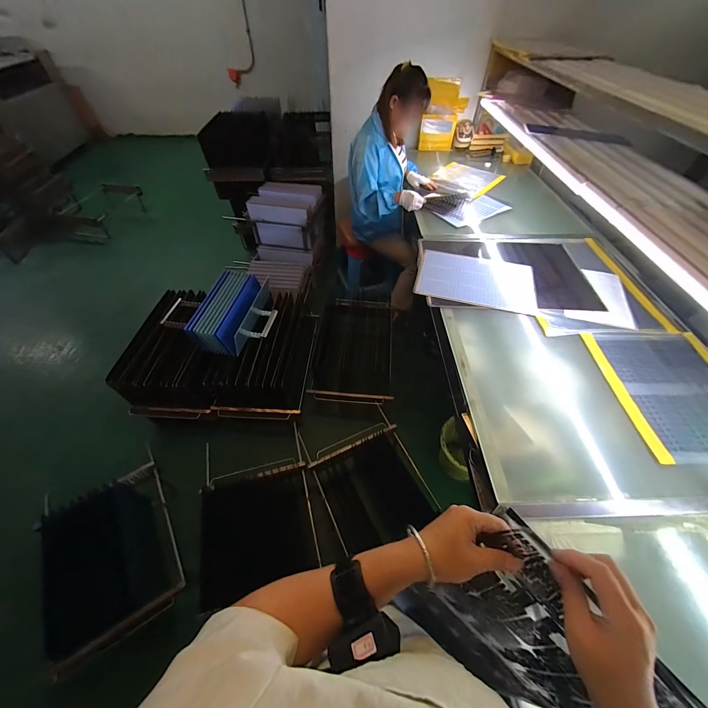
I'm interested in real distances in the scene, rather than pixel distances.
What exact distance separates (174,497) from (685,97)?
2.372 m

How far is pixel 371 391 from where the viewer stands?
159.4cm

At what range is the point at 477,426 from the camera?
0.809m

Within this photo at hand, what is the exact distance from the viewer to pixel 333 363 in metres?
1.579

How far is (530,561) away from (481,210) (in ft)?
5.415

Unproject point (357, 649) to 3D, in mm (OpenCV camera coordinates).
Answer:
(4, 289, 298)

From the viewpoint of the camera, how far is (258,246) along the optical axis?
7.246ft

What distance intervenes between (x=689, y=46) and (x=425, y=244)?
4.908ft

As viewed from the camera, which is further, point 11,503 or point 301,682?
point 11,503

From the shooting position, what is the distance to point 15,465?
164.1 centimetres

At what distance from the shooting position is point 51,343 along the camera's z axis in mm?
1879

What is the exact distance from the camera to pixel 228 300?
1355mm

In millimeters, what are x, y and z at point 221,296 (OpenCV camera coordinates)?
(-591, -256, 1356)

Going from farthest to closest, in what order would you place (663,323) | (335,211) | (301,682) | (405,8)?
(335,211)
(405,8)
(663,323)
(301,682)

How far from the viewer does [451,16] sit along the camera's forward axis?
155.3cm

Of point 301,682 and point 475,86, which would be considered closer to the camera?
point 301,682

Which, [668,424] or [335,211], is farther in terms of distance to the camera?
[335,211]

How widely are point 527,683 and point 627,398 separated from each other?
77.5 centimetres

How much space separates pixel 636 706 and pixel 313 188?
2455mm

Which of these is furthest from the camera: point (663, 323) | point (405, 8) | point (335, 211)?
point (335, 211)

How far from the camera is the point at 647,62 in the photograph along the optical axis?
4.778 ft

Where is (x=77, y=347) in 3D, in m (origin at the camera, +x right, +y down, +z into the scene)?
(-1.702, -0.042, 1.870)

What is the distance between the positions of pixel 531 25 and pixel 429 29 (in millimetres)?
499
